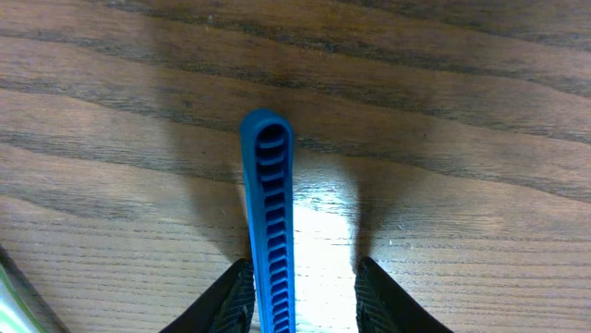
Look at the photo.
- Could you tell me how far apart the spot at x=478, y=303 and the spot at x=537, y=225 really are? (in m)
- 0.035m
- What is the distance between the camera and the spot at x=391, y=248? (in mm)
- 93mm
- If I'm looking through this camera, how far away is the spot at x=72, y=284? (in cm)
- 10.2cm
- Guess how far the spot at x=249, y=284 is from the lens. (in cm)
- 8.7cm
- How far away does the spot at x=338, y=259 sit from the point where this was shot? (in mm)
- 95mm
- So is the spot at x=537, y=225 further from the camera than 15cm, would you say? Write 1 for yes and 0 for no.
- 0
